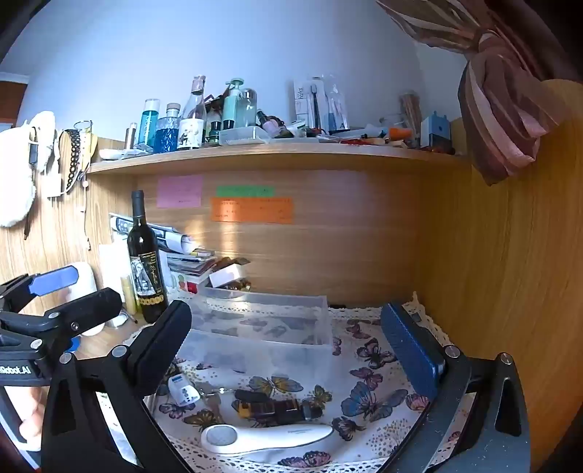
Point [474, 287] — depth? Give it in centimetres.
around 25.2 centimeters
dist point [407, 263] to point [184, 208]? Give it in centimetres.
around 60.3 centimeters
Need depth of point [140, 305] from the camera. Give it in centimetres.
around 41.2 centimeters
